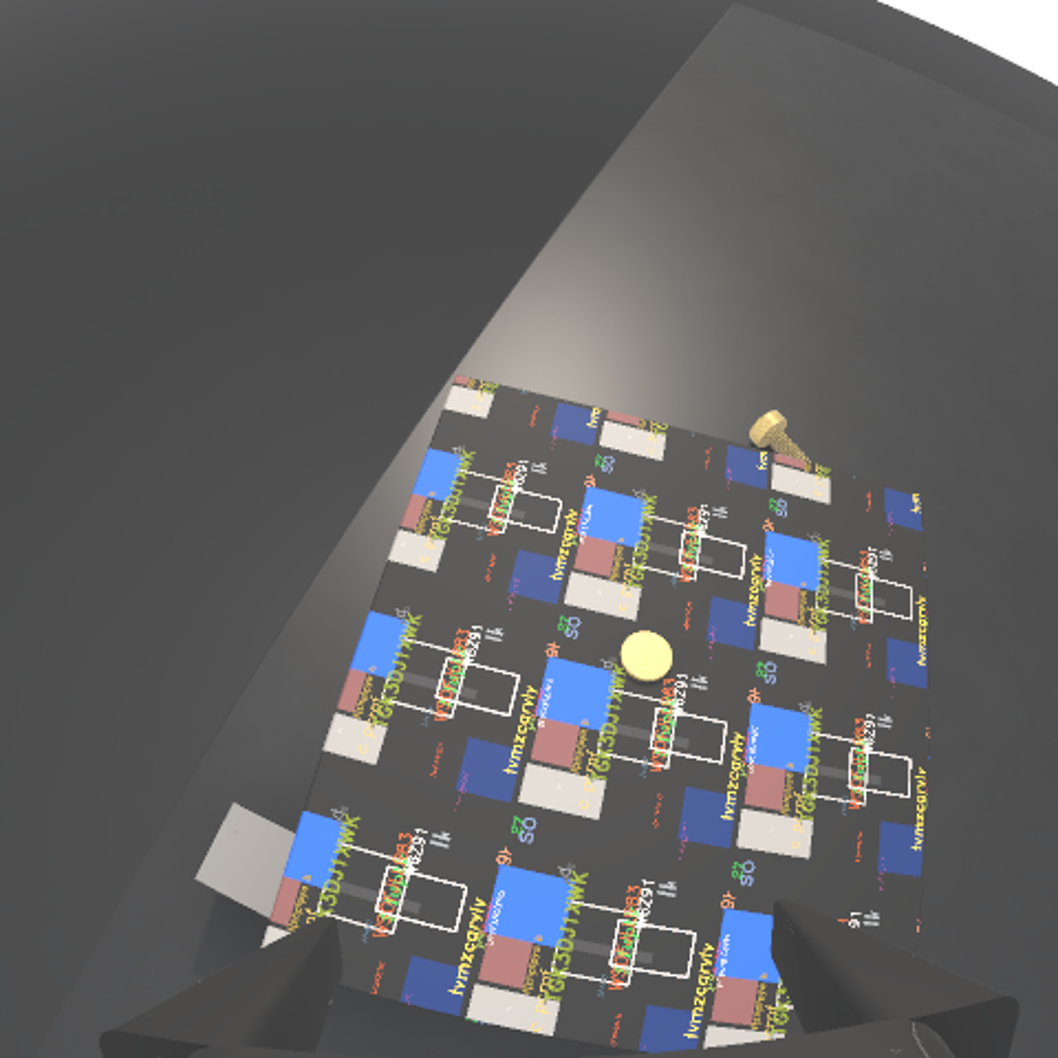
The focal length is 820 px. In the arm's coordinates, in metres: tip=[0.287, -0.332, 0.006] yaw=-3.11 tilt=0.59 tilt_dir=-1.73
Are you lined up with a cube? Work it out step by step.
Cube: at (247, 860)
Where the gripper would land: (513, 957)
Gap right in the picture ~ -0.098 m
Gap up in the picture ~ 0.036 m
Picture right, in the arm's axes = (cos(yaw), sin(yaw)) = (cos(-3.11), sin(-3.11)) = (-1.000, -0.032)
Picture up, in the arm's axes = (-sin(yaw), cos(yaw)) = (0.032, -1.000)
Move = gap right * picture right + gap up * picture up = -0.098 * (-1.000, -0.032) + 0.036 * (0.032, -1.000) = (0.099, -0.033) m
Target = tip + move = (0.287, -0.332) + (0.099, -0.033) = (0.386, -0.365) m
Length of the move = sqrt(0.099**2 + (-0.033)**2) = 0.104 m
Lined up (within 0.02 m)? 0.104 >= 0.02, so no
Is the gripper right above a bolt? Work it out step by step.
Bolt: at (774, 437)
Where the gripper would land: (513, 957)
Gap right in the picture ~ 0.160 m
Gap up in the picture ~ 0.268 m
Picture right, in the arm's axes = (cos(yaw), sin(yaw)) = (cos(-3.11), sin(-3.11)) = (-1.000, -0.032)
Picture up, in the arm's axes = (-sin(yaw), cos(yaw)) = (0.032, -1.000)
Move = gap right * picture right + gap up * picture up = 0.160 * (-1.000, -0.032) + 0.268 * (0.032, -1.000) = (-0.151, -0.273) m
Target = tip + move = (0.287, -0.332) + (-0.151, -0.273) = (0.136, -0.605) m
Length of the move = sqrt((-0.151)**2 + (-0.273)**2) = 0.312 m
Lined up (within 0.02 m)? 0.312 >= 0.02, so no
